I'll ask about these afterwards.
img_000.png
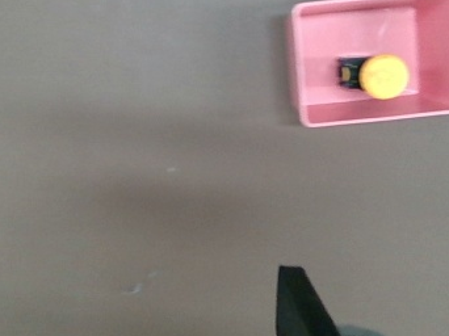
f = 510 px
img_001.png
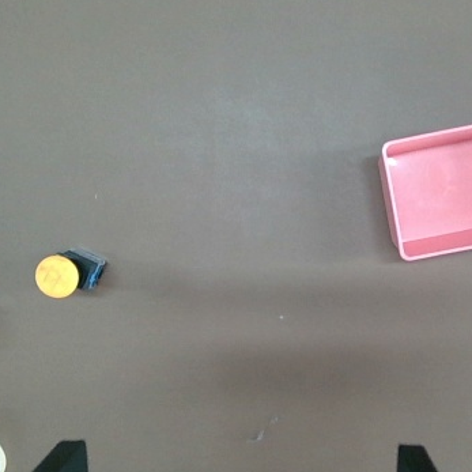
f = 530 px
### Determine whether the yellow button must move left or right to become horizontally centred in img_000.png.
left

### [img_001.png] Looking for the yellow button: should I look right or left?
left

